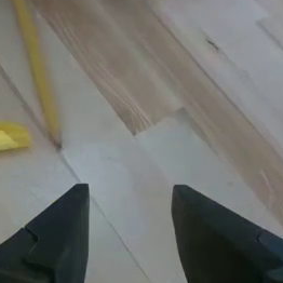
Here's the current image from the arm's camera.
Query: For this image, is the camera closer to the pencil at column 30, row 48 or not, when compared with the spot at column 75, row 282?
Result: No
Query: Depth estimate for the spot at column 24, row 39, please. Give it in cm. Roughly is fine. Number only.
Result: 22
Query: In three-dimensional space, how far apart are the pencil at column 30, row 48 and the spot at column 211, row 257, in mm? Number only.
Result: 182
